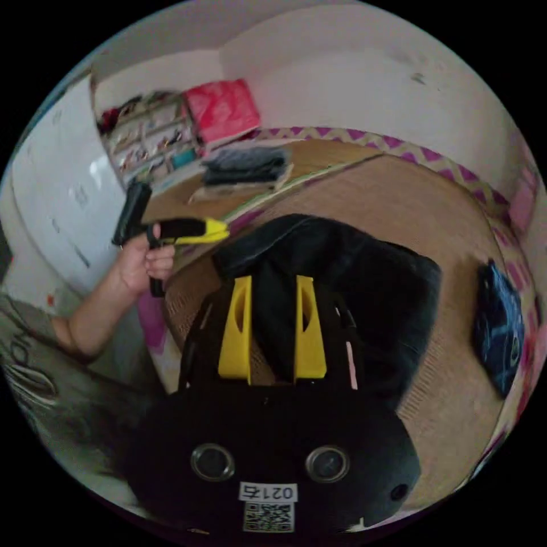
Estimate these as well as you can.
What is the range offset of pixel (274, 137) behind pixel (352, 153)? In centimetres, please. Pixel (274, 137) is 96.9cm farther back.
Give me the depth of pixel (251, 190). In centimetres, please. 65.2cm, roughly.
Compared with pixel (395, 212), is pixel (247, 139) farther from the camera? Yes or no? yes
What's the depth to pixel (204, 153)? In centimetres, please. It's 197.8cm away.
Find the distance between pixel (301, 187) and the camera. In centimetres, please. It's about 65.8cm away.
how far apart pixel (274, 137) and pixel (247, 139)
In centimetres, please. Roughly 51.1cm in a straight line.
